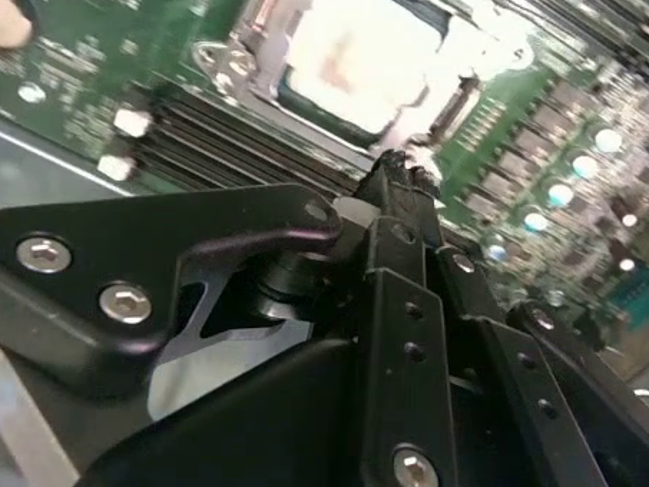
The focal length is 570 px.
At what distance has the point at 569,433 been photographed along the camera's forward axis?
0.259 ft

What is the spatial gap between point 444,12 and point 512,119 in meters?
0.048

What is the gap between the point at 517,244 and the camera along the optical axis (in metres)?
0.233

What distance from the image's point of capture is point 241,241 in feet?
0.308

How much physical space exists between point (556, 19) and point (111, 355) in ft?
0.583

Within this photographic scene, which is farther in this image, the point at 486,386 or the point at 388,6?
the point at 388,6

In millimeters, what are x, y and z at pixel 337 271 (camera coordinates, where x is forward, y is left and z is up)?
(112, -3, -5)

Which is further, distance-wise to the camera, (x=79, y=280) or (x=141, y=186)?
(x=141, y=186)

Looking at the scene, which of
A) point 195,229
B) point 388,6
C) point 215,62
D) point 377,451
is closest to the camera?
point 377,451

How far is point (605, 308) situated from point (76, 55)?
24.0 centimetres

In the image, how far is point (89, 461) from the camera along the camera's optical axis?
0.063 metres

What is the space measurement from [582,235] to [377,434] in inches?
7.67

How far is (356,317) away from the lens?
0.094m

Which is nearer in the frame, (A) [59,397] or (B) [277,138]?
(A) [59,397]

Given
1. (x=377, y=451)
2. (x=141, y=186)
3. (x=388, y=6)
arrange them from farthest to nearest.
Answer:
(x=141, y=186) → (x=388, y=6) → (x=377, y=451)

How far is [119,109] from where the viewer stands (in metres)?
0.217

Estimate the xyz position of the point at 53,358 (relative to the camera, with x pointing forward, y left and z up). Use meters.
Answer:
(0.068, 0.031, -0.013)

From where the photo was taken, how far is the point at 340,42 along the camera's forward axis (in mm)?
187

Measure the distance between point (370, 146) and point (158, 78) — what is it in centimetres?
8.1

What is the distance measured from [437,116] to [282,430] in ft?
0.513

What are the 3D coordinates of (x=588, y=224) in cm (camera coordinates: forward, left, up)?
(22.6, -10.8, 0.8)

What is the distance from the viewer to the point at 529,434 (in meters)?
0.076

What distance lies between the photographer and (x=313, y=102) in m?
0.203
